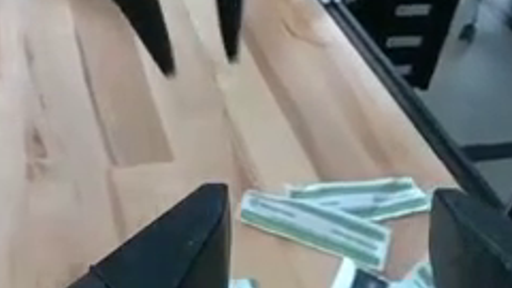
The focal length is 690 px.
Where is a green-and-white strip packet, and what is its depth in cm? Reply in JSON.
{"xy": [325, 229], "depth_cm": 40.8}
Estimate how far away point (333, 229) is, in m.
0.409
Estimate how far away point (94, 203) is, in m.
0.396
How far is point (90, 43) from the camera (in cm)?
53.1
